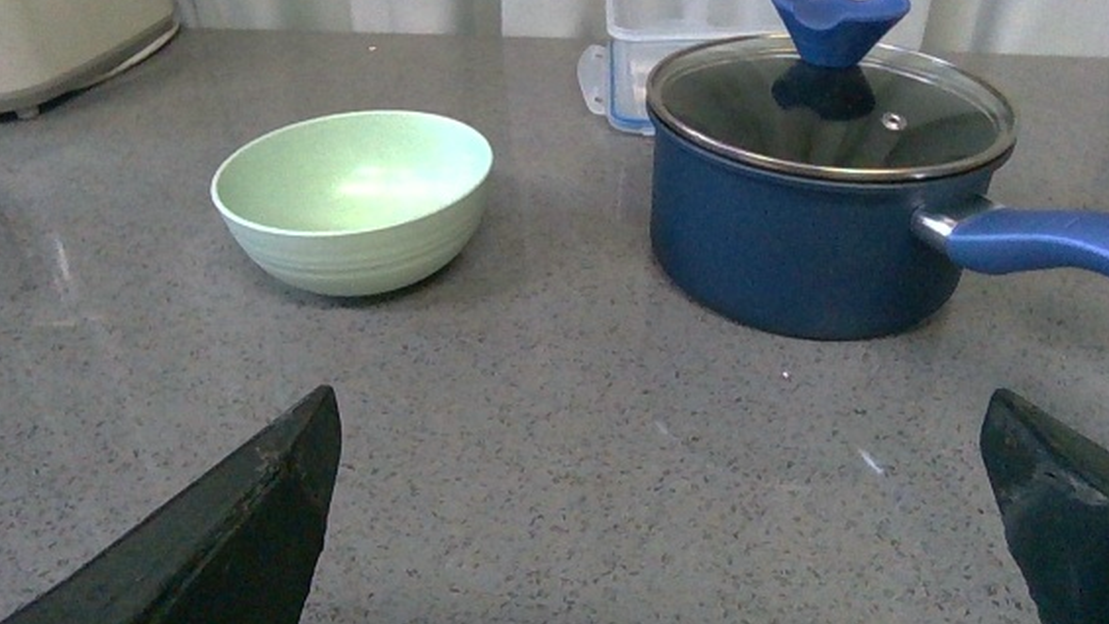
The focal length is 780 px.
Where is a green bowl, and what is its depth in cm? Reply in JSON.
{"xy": [352, 203], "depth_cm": 42.7}
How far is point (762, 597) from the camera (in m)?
0.24
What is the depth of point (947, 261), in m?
0.34
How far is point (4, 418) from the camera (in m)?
0.31
